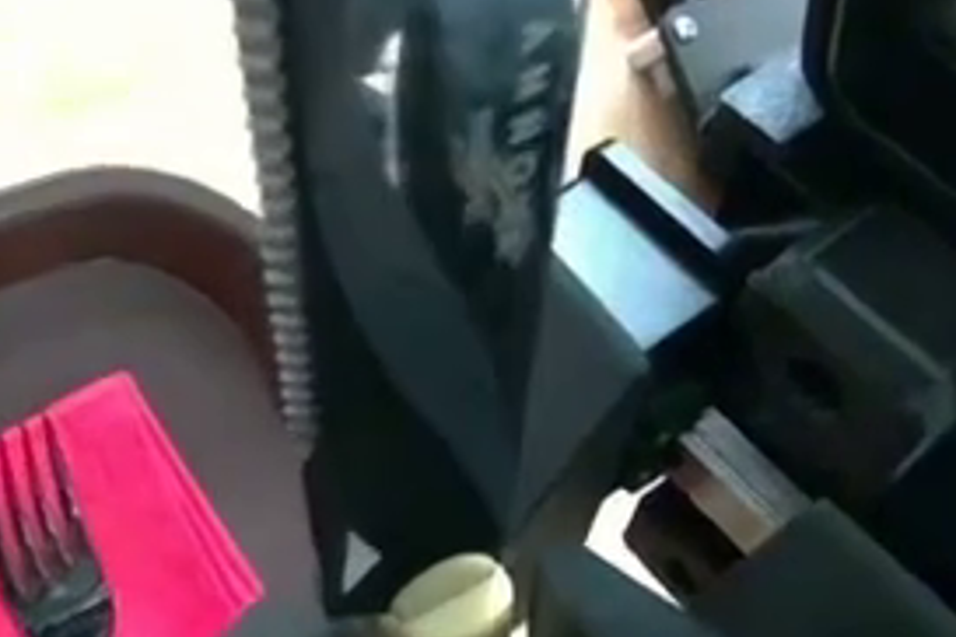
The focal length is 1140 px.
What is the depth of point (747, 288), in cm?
12.2
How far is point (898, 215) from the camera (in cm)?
11.8
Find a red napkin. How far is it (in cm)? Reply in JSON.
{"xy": [169, 554], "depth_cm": 30.6}
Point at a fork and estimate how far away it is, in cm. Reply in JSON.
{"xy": [29, 516], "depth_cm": 28.6}
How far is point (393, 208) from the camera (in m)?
0.074
